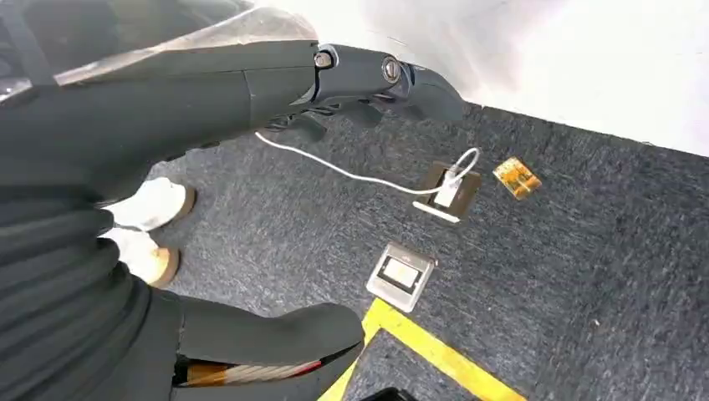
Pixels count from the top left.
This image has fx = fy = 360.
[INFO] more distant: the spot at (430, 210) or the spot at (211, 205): The spot at (211, 205)
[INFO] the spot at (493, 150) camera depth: 0.630 metres
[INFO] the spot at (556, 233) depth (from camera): 0.534 metres
